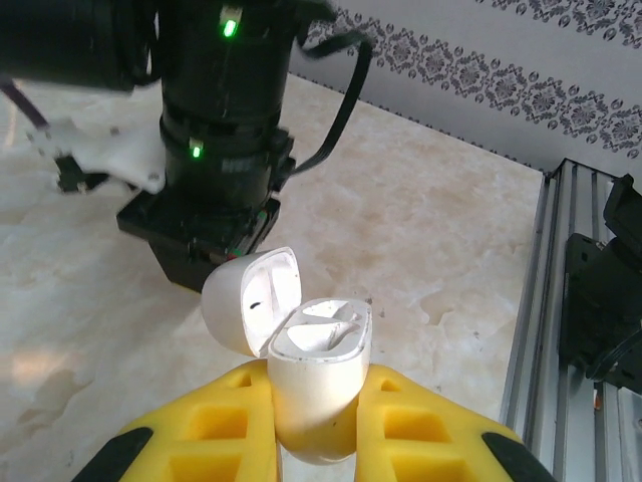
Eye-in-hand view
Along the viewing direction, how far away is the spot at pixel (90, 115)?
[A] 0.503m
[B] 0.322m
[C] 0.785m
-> A
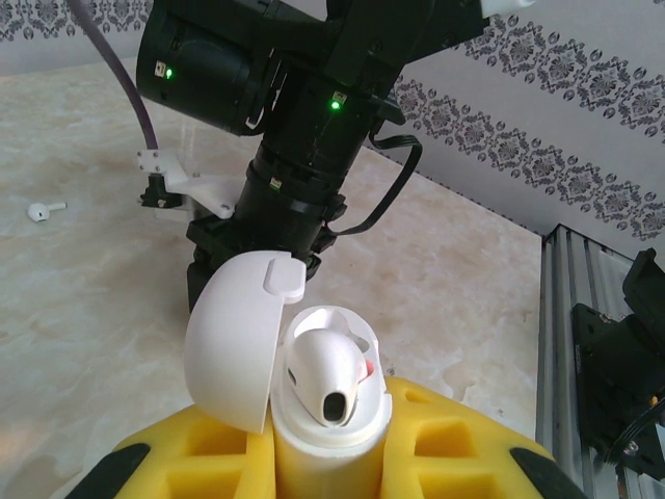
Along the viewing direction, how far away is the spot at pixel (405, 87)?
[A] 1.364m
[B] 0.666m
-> B
